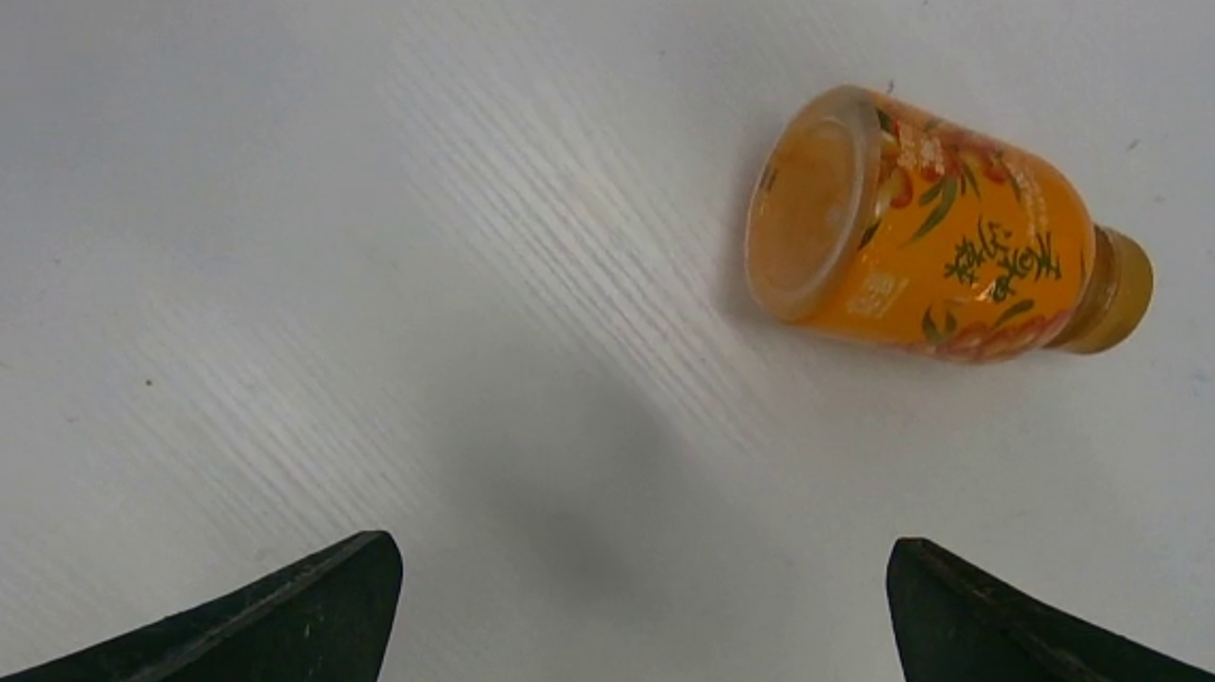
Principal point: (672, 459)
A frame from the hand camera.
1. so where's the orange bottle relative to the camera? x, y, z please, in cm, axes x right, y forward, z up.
6.1, 19.8, 5.4
